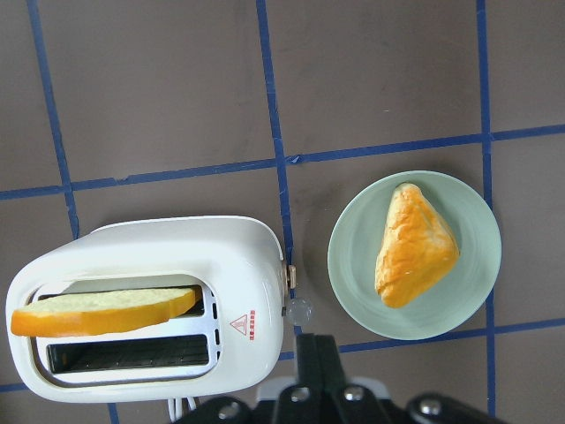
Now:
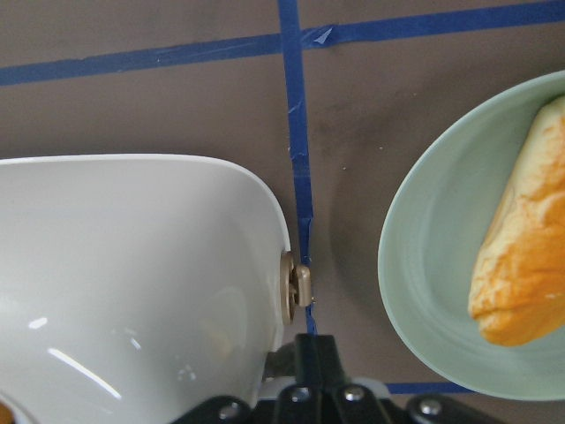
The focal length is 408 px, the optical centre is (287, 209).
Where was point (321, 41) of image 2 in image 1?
[294, 162]
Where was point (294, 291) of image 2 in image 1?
[288, 279]
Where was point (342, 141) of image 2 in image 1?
[306, 207]
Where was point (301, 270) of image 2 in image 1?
[291, 267]
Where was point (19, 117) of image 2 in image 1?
[137, 200]
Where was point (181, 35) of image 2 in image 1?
[228, 159]
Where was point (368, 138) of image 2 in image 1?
[318, 205]
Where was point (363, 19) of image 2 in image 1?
[313, 152]
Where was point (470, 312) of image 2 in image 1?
[376, 289]
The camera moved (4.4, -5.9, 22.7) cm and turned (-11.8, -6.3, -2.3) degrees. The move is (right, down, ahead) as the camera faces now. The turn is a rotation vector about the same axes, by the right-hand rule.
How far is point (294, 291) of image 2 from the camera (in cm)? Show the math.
In image 1: (288, 279)
Lens distortion: small
Without the rotation = (288, 279) rotated by (11.8, 6.3, 2.3) degrees = (332, 195)
Shift in y = 195 - 291 = -96 px
Pixels from centre = 195 - 209 = -14 px
Depth = (focal length * move down - pixels from centre * move ahead) / shift = (408 * (-5.9) - (-14) * 22.7) / (-96) = (-2407.2 - (-317.8)) / (-96) = -2089.4 / (-96) = 21.8 cm
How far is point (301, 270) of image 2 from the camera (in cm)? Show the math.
In image 1: (291, 267)
Lens distortion: small
Without the rotation = (291, 267) rotated by (11.8, 6.3, 2.3) degrees = (335, 184)
Shift in y = 184 - 270 = -86 px
Pixels from centre = 184 - 209 = -25 px
Depth = (focal length * move down - pixels from centre * move ahead) / shift = (408 * (-5.9) - (-25) * 22.7) / (-86) = (-2407.2 - (-567.5)) / (-86) = -1839.7 / (-86) = 21.4 cm
